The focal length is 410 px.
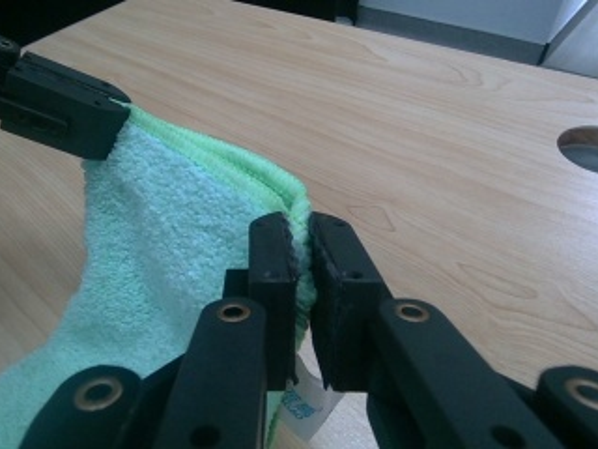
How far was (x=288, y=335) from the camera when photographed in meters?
0.075

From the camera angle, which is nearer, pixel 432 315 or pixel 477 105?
pixel 432 315

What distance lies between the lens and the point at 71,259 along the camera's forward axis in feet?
0.760

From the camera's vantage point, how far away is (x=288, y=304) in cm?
7.4

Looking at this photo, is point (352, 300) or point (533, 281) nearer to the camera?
point (352, 300)

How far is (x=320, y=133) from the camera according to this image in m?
0.300

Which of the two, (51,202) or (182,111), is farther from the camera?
(182,111)

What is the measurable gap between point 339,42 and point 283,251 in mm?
365

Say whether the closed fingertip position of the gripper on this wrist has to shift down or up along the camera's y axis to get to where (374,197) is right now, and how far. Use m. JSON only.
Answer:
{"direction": "up", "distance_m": 0.023}

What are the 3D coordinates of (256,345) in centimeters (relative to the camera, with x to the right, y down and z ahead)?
(-0.6, 1.8, 5.9)

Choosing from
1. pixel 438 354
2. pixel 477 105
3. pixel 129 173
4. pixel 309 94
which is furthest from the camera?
pixel 309 94

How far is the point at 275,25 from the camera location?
17.00 inches

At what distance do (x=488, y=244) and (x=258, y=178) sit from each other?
0.162 metres

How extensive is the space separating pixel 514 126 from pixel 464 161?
0.056 m

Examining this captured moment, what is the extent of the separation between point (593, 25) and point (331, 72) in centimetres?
160.6

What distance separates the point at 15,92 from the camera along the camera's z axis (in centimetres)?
12.7

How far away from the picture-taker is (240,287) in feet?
0.271

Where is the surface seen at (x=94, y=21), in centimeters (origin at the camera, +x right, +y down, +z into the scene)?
(-25.5, -25.3, 48.3)

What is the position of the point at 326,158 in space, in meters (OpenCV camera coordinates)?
(0.018, -0.045, 0.281)

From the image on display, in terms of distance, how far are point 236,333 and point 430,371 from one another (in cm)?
2.8

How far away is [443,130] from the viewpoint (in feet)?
0.967

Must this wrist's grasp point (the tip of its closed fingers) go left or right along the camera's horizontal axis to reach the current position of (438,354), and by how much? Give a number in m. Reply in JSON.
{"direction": "right", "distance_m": 0.021}

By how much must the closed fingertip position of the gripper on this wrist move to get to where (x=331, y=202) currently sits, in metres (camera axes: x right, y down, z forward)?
(0.021, -0.020, 0.140)

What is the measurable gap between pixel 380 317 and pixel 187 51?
406mm

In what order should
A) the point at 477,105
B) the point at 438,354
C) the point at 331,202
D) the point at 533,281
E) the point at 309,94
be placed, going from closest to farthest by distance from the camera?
the point at 438,354
the point at 533,281
the point at 331,202
the point at 477,105
the point at 309,94

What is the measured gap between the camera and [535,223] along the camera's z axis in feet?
0.771

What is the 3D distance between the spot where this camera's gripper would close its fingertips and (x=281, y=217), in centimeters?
1.9
